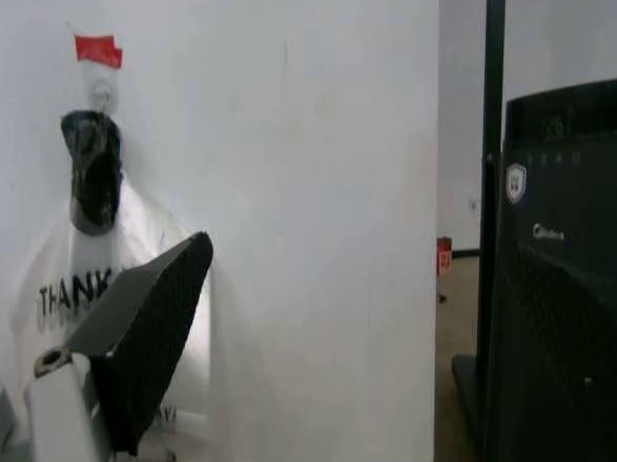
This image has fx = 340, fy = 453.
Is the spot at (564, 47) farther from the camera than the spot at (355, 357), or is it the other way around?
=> the spot at (564, 47)
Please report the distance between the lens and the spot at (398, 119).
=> around 55.6 cm
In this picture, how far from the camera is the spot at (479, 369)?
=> around 98.7 cm
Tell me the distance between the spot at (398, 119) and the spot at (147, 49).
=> around 38.6 cm
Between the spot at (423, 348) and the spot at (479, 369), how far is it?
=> around 52.7 cm
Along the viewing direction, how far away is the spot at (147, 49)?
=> around 49.5 cm
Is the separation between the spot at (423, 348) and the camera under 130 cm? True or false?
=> true
